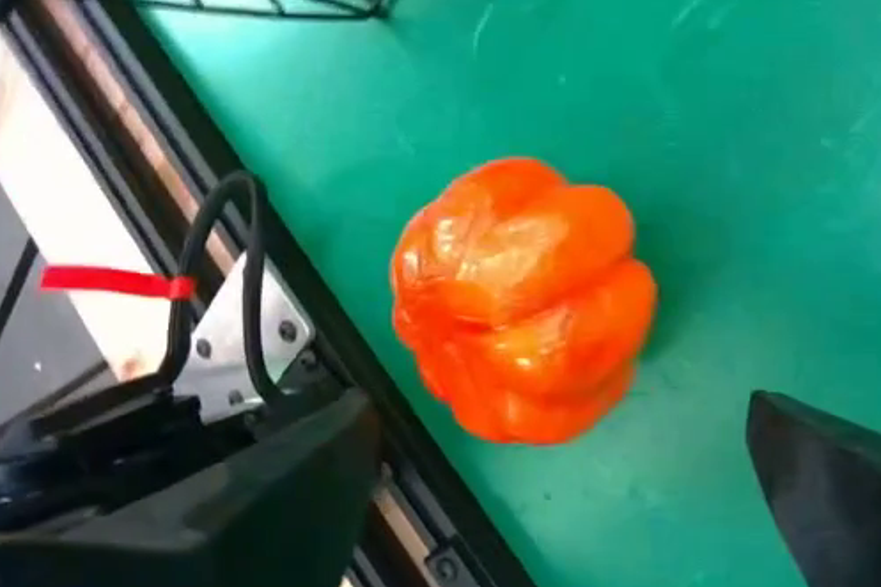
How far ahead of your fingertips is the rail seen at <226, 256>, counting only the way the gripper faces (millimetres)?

Around 160 millimetres forward.

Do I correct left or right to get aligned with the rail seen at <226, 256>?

Hmm, left.

